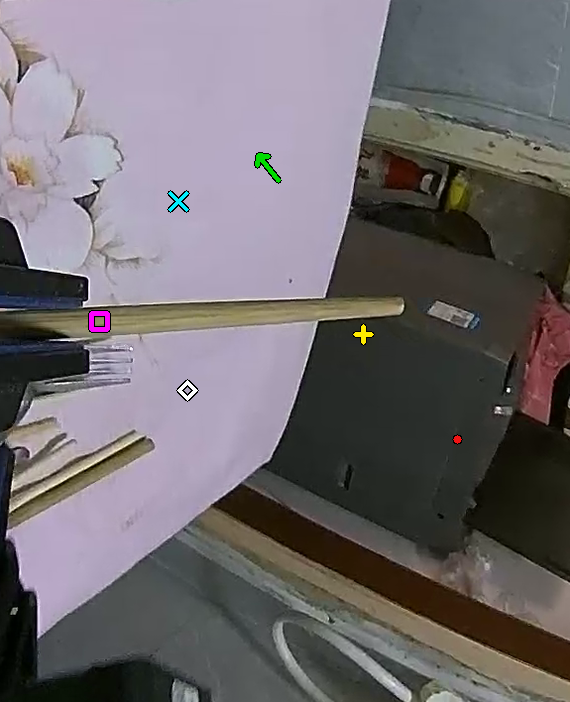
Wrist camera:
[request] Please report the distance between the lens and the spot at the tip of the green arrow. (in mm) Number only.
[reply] 344
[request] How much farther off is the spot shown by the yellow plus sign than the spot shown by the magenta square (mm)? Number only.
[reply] 1042
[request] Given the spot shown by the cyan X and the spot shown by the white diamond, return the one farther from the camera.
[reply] spot shown by the white diamond
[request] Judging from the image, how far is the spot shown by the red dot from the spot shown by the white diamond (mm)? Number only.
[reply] 879
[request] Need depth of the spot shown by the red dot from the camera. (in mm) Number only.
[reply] 1149
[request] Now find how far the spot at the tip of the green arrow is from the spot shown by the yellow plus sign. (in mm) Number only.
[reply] 846
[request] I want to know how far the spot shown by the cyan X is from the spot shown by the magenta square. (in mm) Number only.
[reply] 190
